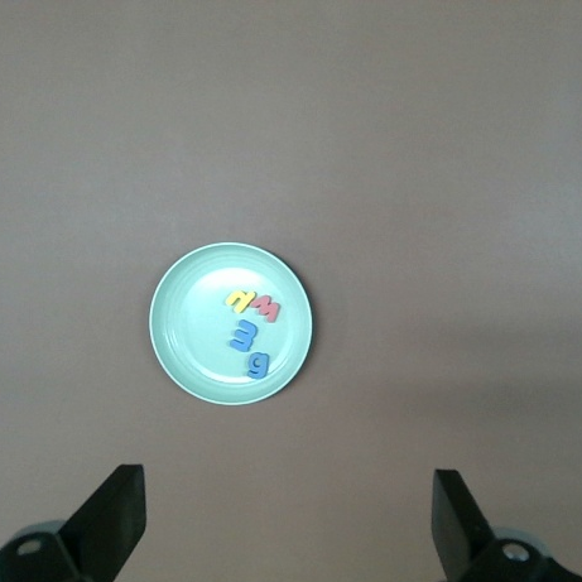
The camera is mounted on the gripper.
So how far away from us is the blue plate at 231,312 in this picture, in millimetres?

611 millimetres or so.

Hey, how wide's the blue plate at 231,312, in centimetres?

I'd put it at 20 centimetres.

